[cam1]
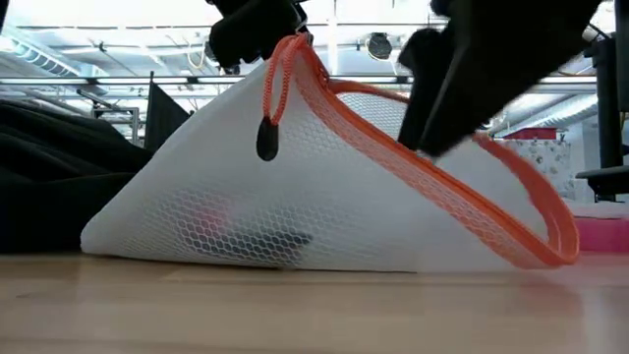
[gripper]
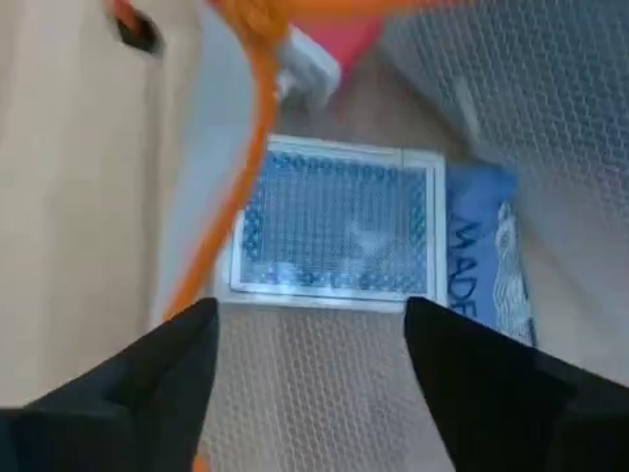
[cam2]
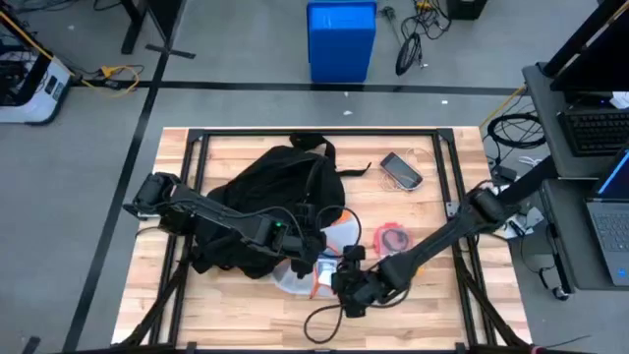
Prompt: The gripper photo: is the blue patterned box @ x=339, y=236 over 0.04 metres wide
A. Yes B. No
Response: A

